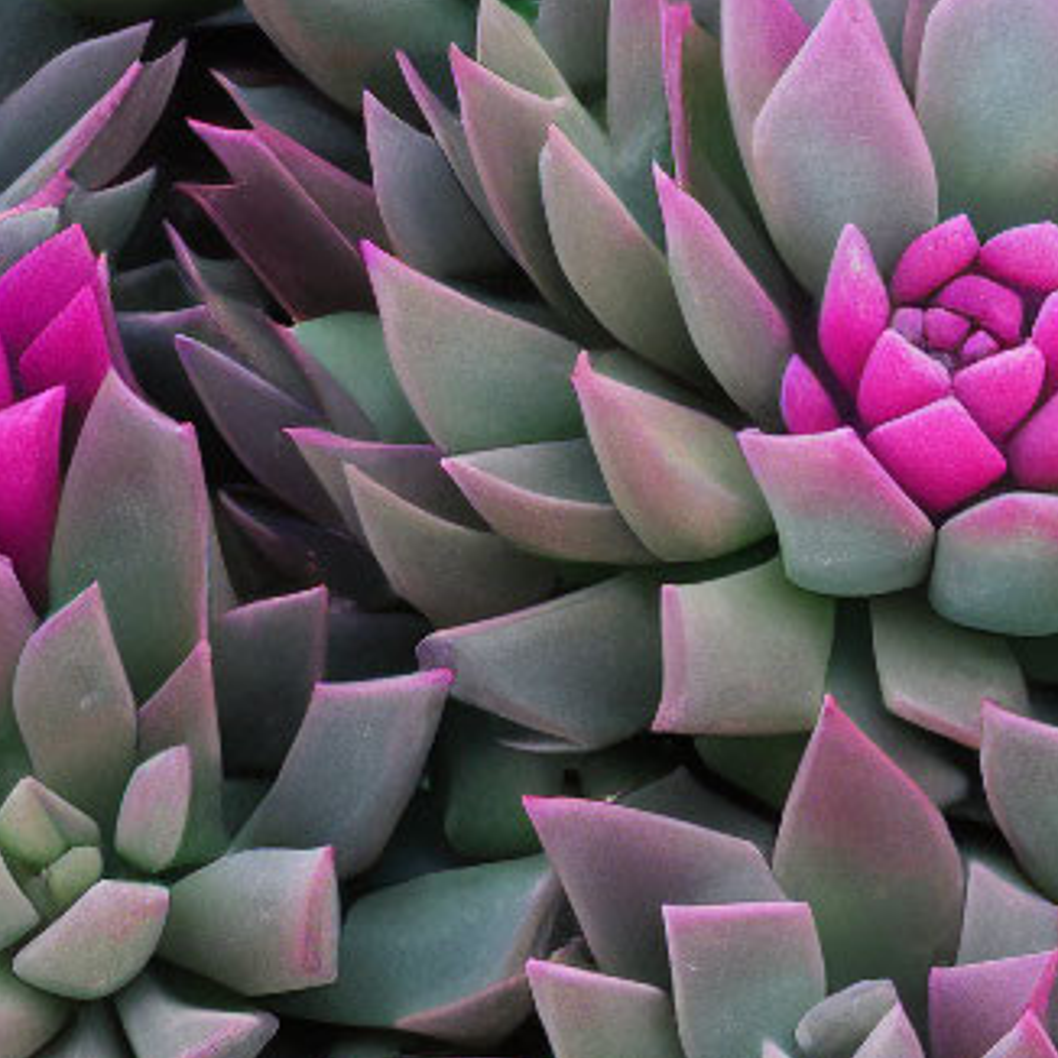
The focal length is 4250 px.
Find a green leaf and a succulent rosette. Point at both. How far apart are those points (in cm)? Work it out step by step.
Green leaf: at (868, 858), depth ≈ 56.1 cm
Succulent rosette: at (838, 228), depth ≈ 57.5 cm
Difference across the image ≈ 8.5 cm
Depth difference = 57.5 - 56.1 = 1.4 cm
Distance = √(difference across the image² + depth difference²) = √(8.5² + 1.4²) = 8.6 cm
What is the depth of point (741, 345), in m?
0.572
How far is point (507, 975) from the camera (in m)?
0.566
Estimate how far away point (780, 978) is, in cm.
54.7
